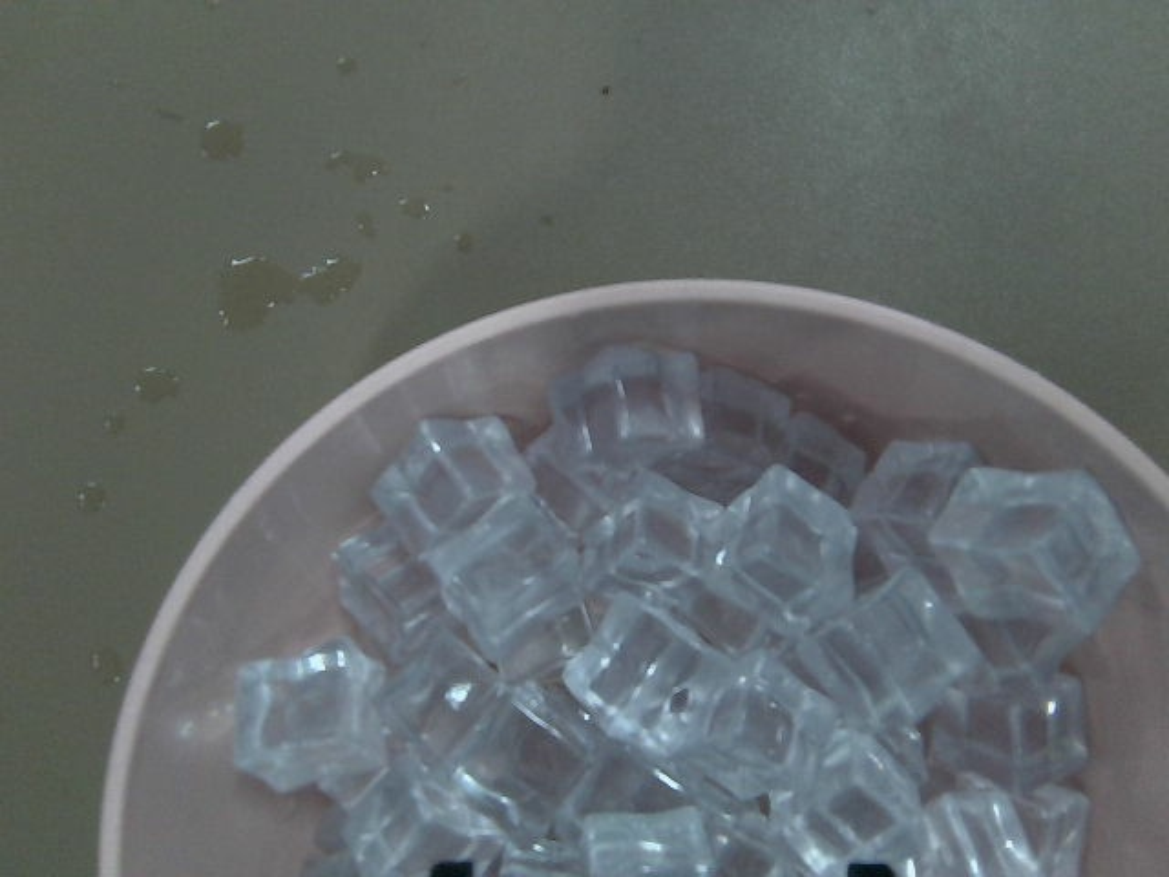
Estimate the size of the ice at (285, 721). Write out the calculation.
Actual size ≈ 2.6 cm
Edge pixels: (236, 733), (370, 701)
Size in the image = √((370 − 236)² + (733 − 701)²) = 138 px
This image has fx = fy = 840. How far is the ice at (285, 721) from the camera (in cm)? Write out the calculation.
Depth = focal length × actual size / size in the image = 840 × 2.6 / 138 = 15.8 cm
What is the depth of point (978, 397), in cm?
14.0
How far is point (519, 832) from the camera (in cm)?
16.8
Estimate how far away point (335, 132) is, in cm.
24.3
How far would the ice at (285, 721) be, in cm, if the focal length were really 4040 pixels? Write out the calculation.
Depth = focal length × actual size / size in the image = 4040 × 2.6 / 138 = 76.1 cm
